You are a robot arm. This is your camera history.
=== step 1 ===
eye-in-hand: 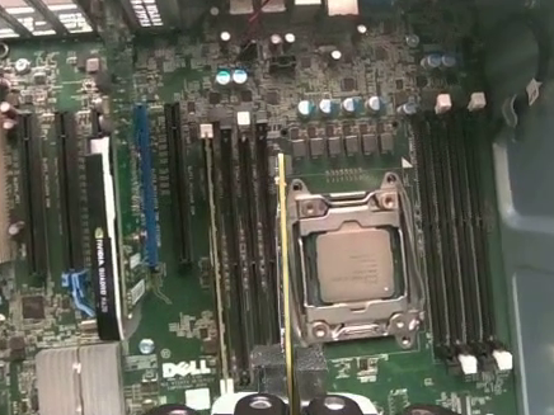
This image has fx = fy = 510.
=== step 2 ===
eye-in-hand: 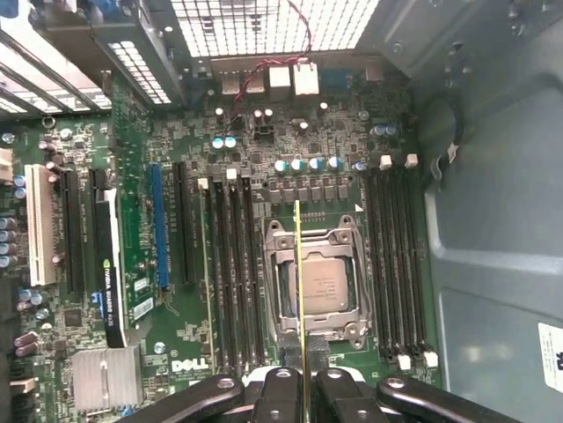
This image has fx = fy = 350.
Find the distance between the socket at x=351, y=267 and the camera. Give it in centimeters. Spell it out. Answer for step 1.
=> twenty-nine centimetres
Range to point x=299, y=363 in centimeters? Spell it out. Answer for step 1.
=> fifteen centimetres
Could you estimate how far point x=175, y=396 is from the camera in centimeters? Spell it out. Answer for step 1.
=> twenty-nine centimetres
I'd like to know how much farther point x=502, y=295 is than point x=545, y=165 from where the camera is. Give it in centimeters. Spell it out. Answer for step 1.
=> four centimetres
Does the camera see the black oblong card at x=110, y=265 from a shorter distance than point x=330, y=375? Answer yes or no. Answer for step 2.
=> no
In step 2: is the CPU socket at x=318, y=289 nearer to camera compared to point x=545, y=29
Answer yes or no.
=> no
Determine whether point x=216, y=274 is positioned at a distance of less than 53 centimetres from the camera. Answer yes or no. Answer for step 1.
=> yes
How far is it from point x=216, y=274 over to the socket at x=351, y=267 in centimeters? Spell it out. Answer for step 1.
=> eight centimetres
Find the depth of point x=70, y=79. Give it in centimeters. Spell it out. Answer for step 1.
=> twenty-eight centimetres
